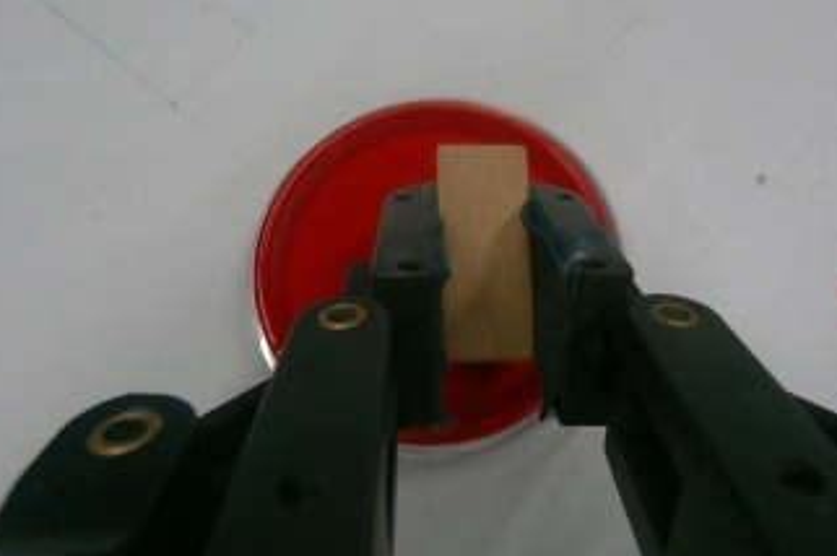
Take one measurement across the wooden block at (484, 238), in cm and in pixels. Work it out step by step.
True span ≈ 3.9 cm
Edges: (482, 145), (487, 358)
Apparent span = √((487 - 482)² + (358 - 145)²) = 213 px
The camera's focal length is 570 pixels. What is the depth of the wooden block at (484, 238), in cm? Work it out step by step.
Depth = focal length × true span / apparent span = 570 × 3.9 / 213 = 10.4 cm
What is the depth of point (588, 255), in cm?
8.5
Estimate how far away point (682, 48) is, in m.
0.148
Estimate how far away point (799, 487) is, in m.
0.054
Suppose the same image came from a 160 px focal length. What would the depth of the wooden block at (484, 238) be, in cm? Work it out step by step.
Depth = focal length × true span / apparent span = 160 × 3.9 / 213 = 2.9 cm
